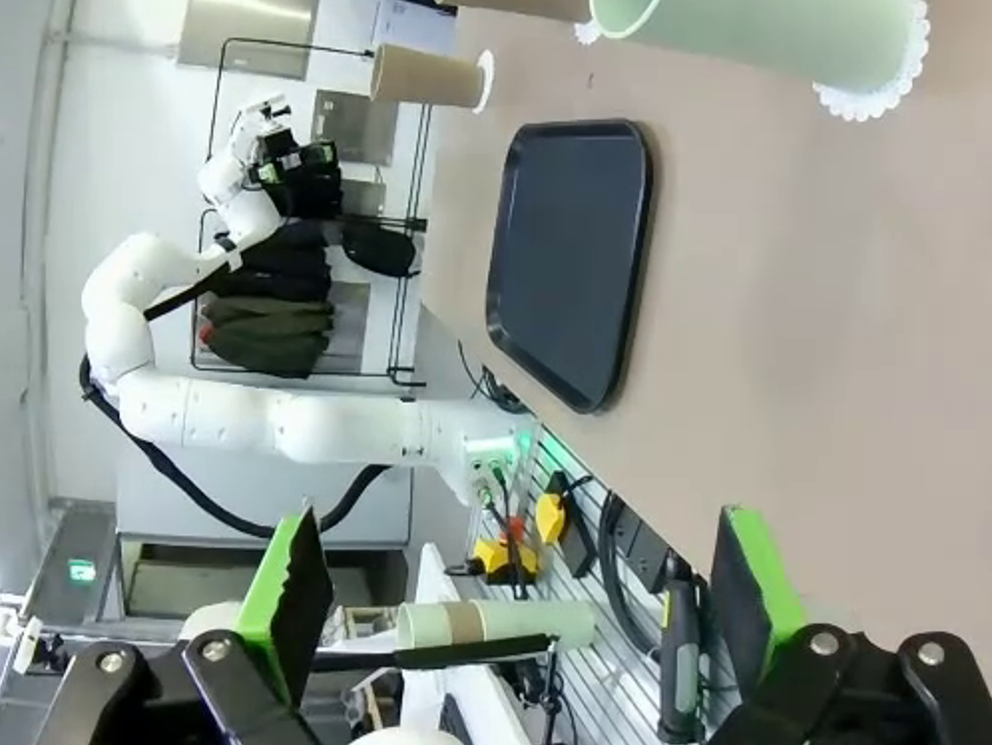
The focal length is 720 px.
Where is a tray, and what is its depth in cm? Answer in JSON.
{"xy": [570, 228], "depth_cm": 71.8}
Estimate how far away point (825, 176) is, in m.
0.392
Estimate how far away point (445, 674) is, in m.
1.254
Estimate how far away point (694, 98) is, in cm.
52.3
